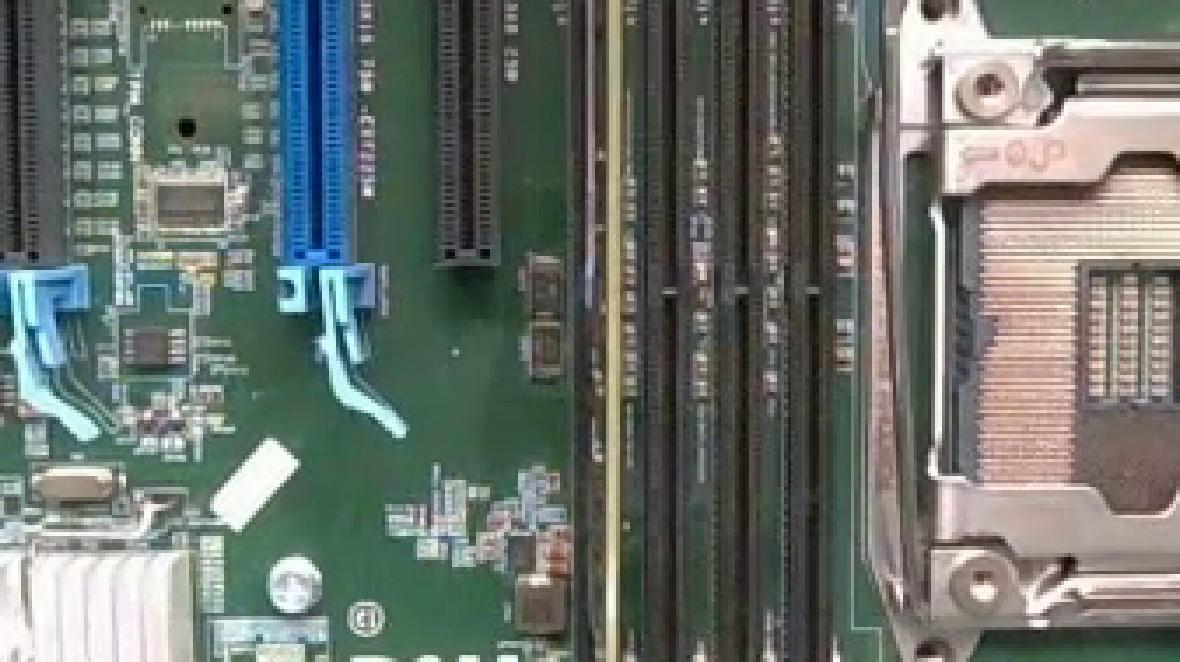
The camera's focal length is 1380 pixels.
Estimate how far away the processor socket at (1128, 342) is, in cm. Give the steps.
Physical span ≈ 8.4 cm
Edge pixels: (1126, 42), (1131, 626)
Apparent span = √((1131 - 1126)² + (626 - 42)²) = 584 px
Distance = focal length · physical span / apparent span = 1380 · 8.4 / 584 = 19.8 cm
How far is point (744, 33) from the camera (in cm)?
19.6
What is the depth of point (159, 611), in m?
0.192
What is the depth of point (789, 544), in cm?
19.9
